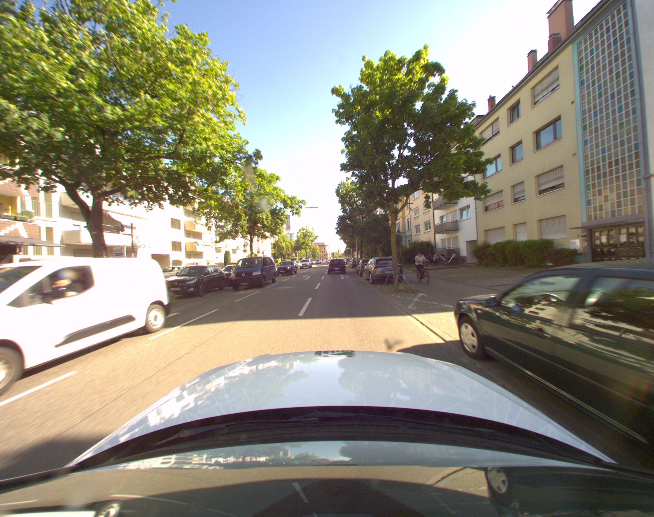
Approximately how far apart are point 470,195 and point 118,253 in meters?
27.7

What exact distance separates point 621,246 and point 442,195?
29.5 ft

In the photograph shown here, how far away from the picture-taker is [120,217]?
2071cm

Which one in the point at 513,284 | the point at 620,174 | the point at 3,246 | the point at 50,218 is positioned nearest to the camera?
the point at 513,284

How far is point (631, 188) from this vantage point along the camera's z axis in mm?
10633

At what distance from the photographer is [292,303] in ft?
28.3

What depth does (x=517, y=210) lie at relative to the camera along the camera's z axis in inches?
674

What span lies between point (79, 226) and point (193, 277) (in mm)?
14115

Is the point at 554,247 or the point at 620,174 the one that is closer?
the point at 620,174

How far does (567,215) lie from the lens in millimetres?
13509

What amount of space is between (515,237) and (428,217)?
16594 mm

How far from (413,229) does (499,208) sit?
68.0 feet

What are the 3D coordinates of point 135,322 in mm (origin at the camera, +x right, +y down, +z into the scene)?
(-4078, 1345, 5077)

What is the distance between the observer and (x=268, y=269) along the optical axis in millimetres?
16177

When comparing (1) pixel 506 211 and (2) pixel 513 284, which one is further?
(1) pixel 506 211

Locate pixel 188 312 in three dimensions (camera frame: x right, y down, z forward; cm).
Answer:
(-480, 184, 818)

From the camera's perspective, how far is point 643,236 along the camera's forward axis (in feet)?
33.3

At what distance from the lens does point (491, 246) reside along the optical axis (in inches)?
767

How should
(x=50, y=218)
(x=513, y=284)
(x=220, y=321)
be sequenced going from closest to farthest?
(x=513, y=284) → (x=220, y=321) → (x=50, y=218)

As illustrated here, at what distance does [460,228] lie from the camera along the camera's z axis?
25.1 meters

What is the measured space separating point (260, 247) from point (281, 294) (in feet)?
177

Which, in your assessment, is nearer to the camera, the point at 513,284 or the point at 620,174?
the point at 513,284

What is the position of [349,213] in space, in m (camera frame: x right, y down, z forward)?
(1.83, -4.50, 25.80)
